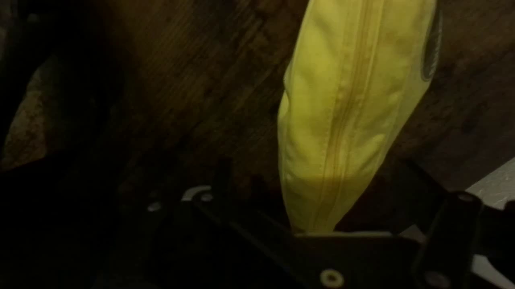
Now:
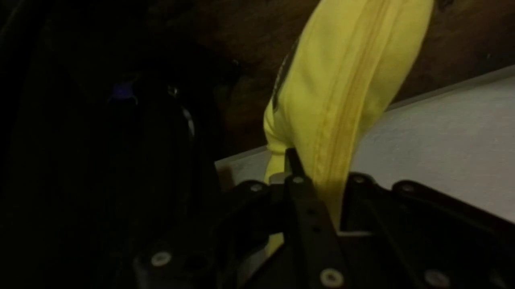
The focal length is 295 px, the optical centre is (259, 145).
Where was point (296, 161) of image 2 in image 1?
moved
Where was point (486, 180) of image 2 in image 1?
out of view
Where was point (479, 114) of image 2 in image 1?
out of view
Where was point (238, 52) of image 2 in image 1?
[258, 190]
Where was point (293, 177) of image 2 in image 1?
moved
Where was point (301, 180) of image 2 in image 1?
moved
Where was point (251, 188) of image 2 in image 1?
moved
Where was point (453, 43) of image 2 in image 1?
out of view
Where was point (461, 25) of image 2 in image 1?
out of view
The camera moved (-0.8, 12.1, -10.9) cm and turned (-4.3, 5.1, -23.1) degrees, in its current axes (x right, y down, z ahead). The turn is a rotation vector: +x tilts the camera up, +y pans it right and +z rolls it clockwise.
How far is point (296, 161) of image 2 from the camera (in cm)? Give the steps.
Same point in image 1: it moved, so can't triangulate
Estimated depth ≈ 14.5 cm
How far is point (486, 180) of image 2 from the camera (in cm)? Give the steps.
Same point in image 1: out of view, so can't triangulate
Estimated depth ≈ 30.5 cm
